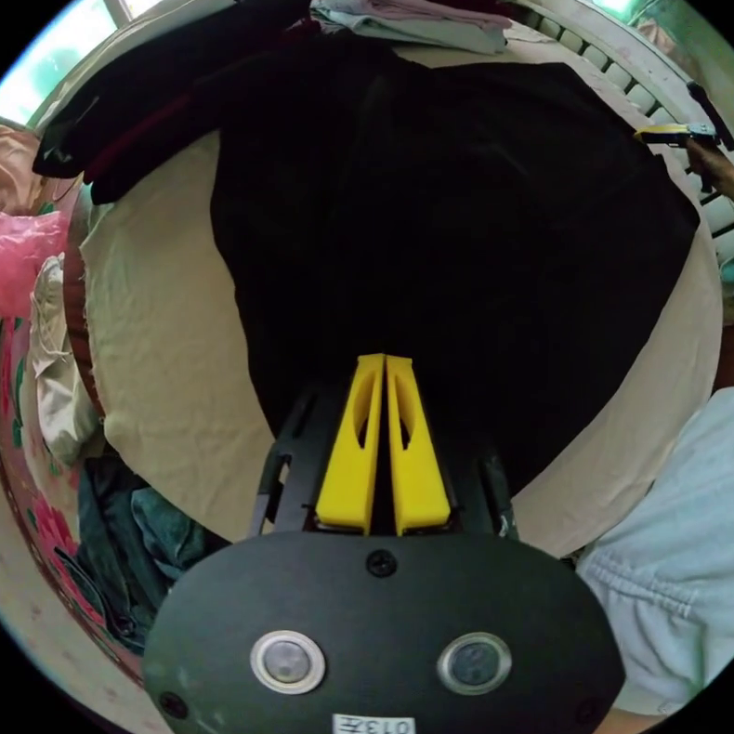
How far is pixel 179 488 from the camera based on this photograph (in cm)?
17.9

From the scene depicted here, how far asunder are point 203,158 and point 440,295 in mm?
285

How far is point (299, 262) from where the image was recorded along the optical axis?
0.566 ft

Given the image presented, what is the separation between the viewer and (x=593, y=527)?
6.57 inches

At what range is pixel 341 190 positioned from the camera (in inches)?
6.74

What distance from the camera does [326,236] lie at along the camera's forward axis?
17.2 cm

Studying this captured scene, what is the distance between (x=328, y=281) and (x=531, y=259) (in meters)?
0.162

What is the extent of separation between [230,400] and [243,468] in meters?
0.052

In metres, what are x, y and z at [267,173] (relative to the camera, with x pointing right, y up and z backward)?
(-0.083, 0.154, -0.168)

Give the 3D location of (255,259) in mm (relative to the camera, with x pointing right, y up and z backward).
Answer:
(-83, 78, -174)

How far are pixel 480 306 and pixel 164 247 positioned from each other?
28.4 cm

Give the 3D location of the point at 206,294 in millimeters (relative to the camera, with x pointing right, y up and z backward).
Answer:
(-130, 57, -184)

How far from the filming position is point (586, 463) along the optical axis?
17.0 cm

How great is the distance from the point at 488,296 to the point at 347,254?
0.359 ft

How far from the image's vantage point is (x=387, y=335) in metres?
0.184

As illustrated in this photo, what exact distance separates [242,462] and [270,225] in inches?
6.94

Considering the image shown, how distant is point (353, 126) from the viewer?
0.160m

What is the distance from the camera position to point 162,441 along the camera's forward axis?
18.1 centimetres
